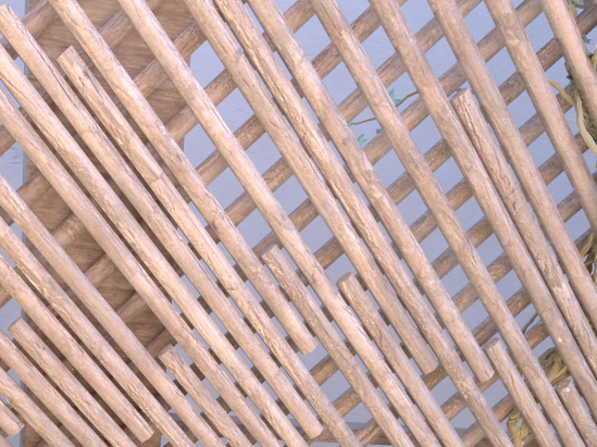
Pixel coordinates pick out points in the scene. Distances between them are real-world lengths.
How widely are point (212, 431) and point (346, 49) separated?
0.62 meters

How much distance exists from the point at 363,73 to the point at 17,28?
53cm

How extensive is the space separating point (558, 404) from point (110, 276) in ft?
2.90

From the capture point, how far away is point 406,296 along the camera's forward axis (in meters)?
1.68

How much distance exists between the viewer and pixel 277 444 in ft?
5.30

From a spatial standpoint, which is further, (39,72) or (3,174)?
(3,174)

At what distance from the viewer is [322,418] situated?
5.39 ft

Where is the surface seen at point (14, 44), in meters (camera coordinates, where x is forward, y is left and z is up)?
(1.46, 0.40, 0.24)

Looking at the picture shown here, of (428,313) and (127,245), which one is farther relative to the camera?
(428,313)

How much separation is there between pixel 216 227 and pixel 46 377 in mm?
377

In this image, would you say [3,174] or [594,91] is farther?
[3,174]

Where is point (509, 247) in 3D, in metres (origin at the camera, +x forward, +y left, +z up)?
(1.74, -0.37, -0.05)

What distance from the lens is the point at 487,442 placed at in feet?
6.15

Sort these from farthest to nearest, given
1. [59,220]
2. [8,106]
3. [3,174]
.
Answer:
1. [3,174]
2. [59,220]
3. [8,106]

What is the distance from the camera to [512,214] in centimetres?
174

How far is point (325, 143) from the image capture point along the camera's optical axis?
5.30 ft

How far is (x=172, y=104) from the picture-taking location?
5.33 ft

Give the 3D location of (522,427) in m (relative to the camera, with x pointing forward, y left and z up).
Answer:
(1.81, -0.45, -0.38)

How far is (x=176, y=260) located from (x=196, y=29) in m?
0.33

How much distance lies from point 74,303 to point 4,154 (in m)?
1.57

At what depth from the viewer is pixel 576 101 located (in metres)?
1.76

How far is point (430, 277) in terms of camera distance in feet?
5.52

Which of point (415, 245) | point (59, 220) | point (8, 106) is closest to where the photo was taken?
point (8, 106)
